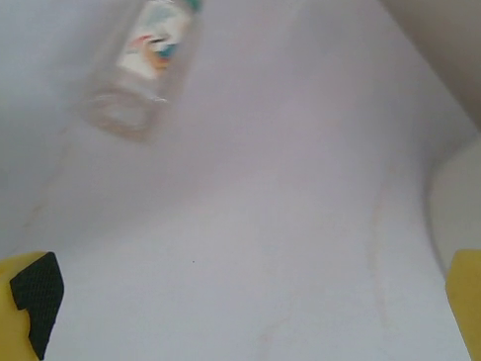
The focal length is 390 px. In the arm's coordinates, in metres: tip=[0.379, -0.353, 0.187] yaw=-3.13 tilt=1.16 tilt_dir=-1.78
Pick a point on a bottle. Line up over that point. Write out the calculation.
Bottle: pixel (128, 87)
Going straight down, the gripper lands at: (121, 355)
Error right in the picture ≈ -0.032 m
Error up in the picture ≈ 0.141 m
Picture right, in the arm's axes = (cos(yaw), sin(yaw)) = (cos(-3.13), sin(-3.13)) = (-1.000, -0.012)
Picture up, in the arm's axes = (-sin(yaw), cos(yaw)) = (0.012, -1.000)
Move = error right × picture right + error up × picture up = -0.032 × (-1.000, -0.012) + 0.141 × (0.012, -1.000) = (0.034, -0.141) m
Target = tip + move = (0.379, -0.353) + (0.034, -0.141) = (0.413, -0.494) m
Length of the move = √(0.034² + (-0.141)²) = 0.145 m
Lined up to begin with (within 0.02 m)? 0.145 ≥ 0.02, so no
